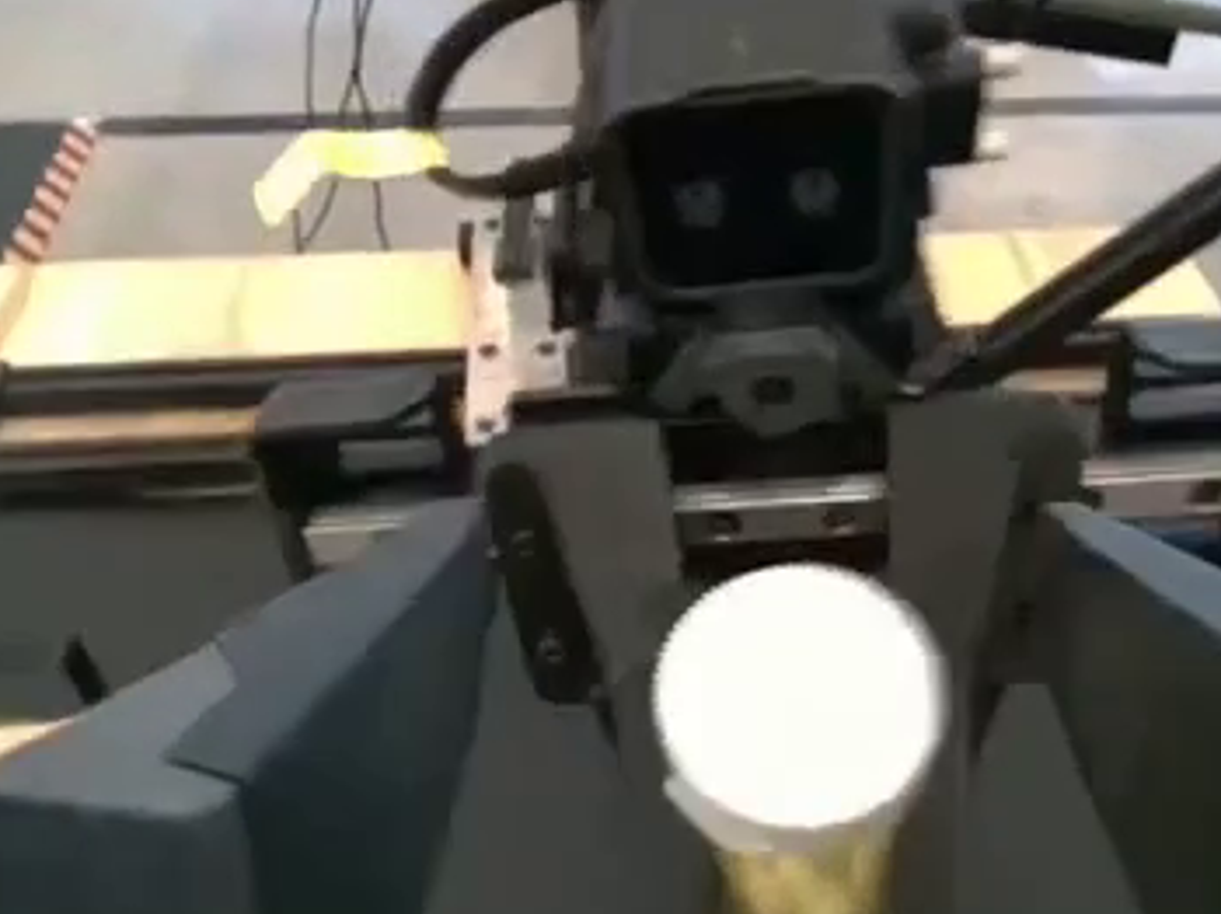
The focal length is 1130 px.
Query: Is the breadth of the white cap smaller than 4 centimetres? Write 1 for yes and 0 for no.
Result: 1
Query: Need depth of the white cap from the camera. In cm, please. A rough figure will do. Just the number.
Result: 11
